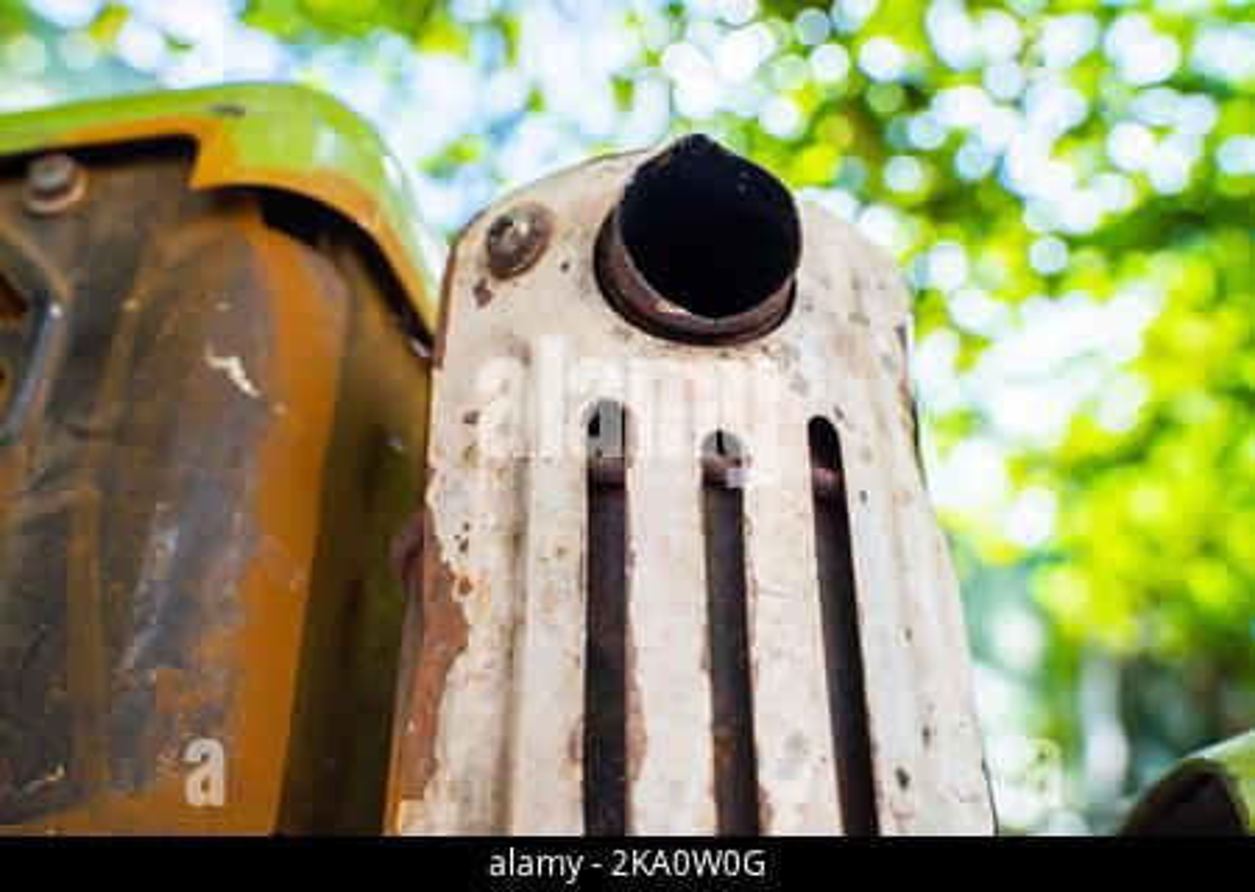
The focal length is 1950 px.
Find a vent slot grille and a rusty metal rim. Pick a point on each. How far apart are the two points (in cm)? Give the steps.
Vent slot grille: pixel (606, 628), depth ≈ 42.0 cm
Rusty metal rim: pixel (667, 310), depth ≈ 44.9 cm
Offset in the image plane ≈ 7.2 cm
Depth offset = 44.9 - 42.0 = 2.9 cm
Straight-line distance = sqrt(offset in the image plane^2 + depth offset^2) = sqrt(7.2^2 + 2.9^2) = 7.8 cm
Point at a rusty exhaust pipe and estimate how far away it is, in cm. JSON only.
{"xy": [701, 246], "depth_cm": 47.6}
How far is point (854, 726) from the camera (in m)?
0.42
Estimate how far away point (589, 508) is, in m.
0.44
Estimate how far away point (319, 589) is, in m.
0.53
